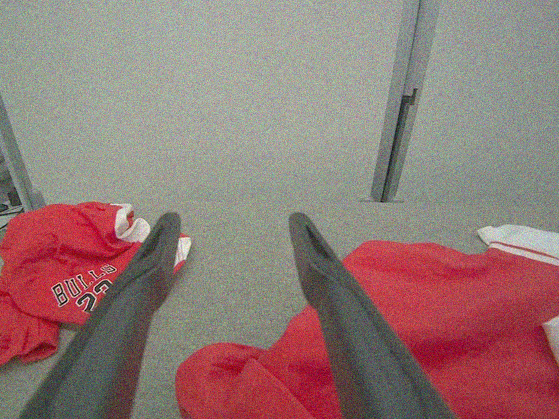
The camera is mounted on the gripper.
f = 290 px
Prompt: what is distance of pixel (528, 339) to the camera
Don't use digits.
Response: Twenty-one centimetres

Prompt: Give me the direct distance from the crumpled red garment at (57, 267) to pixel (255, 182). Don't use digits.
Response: Fifty-four centimetres

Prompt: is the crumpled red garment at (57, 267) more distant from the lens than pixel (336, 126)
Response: No

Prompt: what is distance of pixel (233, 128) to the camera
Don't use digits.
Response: Sixty-eight centimetres

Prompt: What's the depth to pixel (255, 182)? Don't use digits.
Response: Seventy-five centimetres

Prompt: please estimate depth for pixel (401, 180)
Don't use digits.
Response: Seventy-five centimetres

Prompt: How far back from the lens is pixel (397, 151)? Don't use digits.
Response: Seventy-two centimetres

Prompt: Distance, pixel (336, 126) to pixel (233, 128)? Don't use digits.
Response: Twenty-four centimetres

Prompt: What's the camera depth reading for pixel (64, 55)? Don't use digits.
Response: Sixty centimetres

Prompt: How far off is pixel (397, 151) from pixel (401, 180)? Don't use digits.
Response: Eight centimetres

